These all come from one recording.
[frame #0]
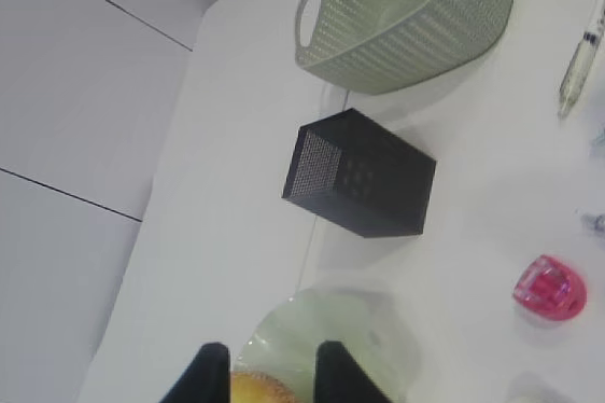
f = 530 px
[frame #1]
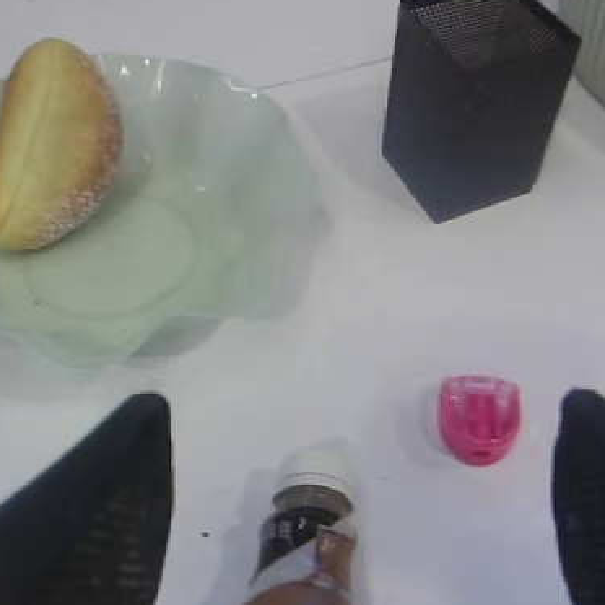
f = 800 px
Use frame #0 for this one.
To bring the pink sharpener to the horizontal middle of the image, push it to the left.
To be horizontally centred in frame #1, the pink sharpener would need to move left.
